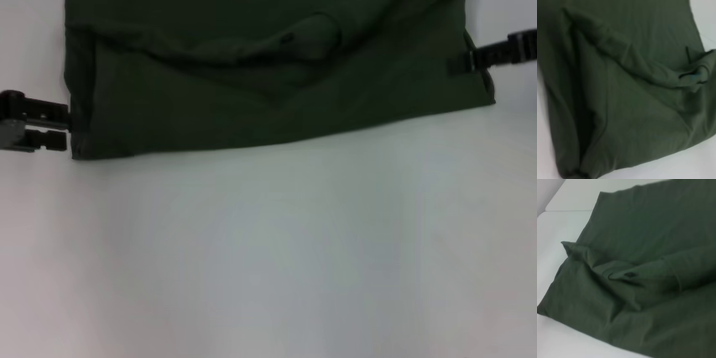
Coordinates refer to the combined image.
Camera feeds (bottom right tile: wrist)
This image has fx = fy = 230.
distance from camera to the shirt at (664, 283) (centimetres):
34.1
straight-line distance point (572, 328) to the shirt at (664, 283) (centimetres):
21.4
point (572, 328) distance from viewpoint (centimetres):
44.4
